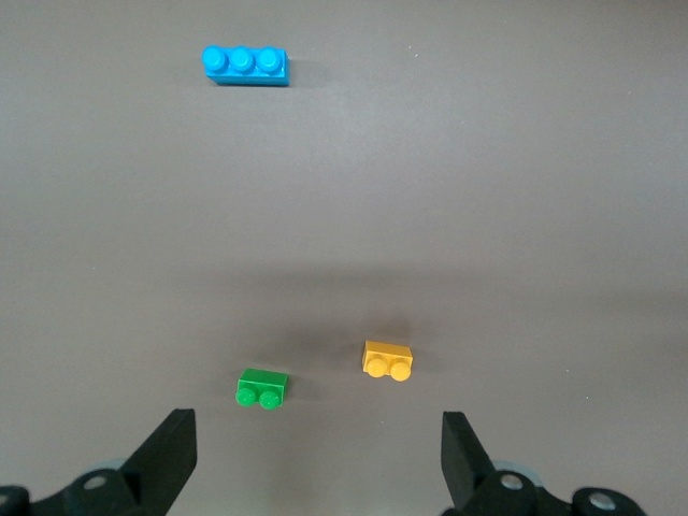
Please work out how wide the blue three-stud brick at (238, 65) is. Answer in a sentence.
My estimate is 42 millimetres.
